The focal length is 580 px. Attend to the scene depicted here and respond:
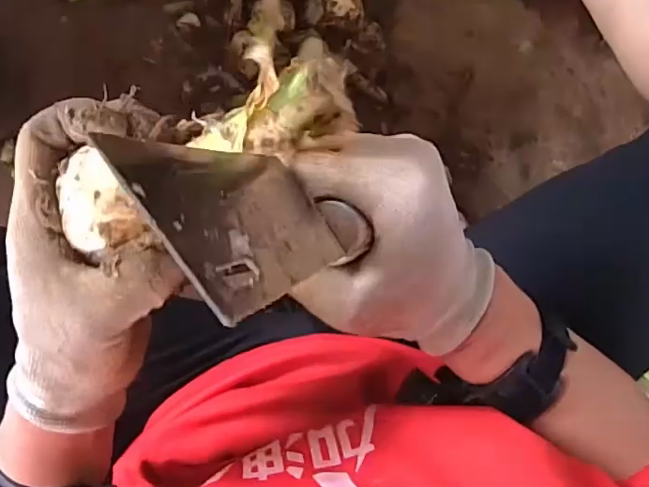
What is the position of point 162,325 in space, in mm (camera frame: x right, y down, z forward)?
(-119, 64, 418)

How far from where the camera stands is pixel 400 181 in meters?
0.223

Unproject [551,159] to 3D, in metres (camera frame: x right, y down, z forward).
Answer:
(0.296, -0.096, 0.695)

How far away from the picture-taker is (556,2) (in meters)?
0.660

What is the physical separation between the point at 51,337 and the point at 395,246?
0.466 ft

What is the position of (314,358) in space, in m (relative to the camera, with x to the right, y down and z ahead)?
(-0.005, 0.074, 0.367)

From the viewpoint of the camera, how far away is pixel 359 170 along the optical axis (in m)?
0.227

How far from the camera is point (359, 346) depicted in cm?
37.0

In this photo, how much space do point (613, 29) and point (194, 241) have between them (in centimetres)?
53.1

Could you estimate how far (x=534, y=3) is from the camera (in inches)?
26.08

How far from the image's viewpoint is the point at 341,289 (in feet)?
0.771

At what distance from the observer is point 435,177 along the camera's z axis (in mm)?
235

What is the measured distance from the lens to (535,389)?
0.273m

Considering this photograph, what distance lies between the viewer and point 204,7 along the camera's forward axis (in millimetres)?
651
